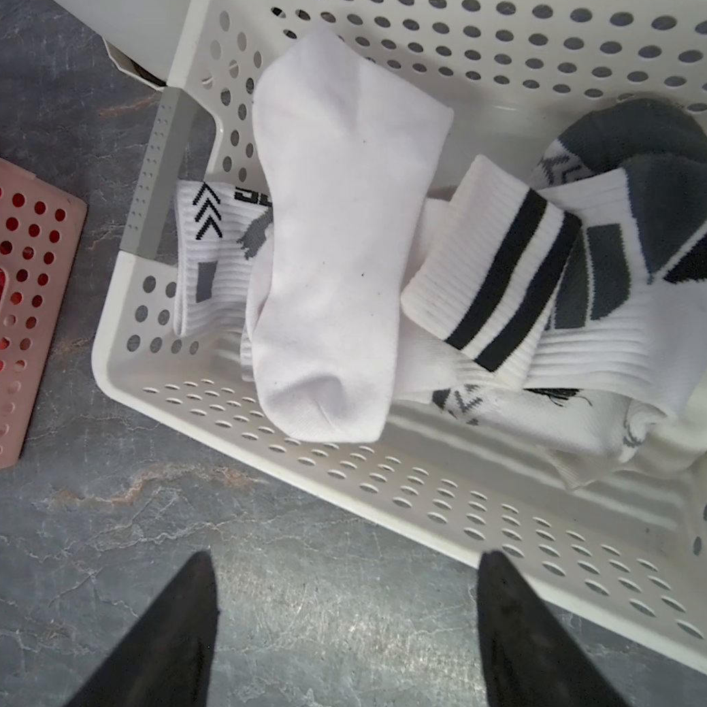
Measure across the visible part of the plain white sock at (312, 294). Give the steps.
True size ≈ 16.0 cm
Edge pixels: (284, 430), (363, 58)
Size in the image = √((363 - 284)² + (430 - 58)²) = 380 px
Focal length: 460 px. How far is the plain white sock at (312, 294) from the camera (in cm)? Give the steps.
Depth = focal length × true size / size in the image = 460 × 16.0 / 380 = 19.4 cm
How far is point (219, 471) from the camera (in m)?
0.289
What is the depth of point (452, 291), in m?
0.181
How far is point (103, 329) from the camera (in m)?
0.223
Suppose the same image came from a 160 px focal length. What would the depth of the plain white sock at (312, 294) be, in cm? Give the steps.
Depth = focal length × true size / size in the image = 160 × 16.0 / 380 = 6.7 cm
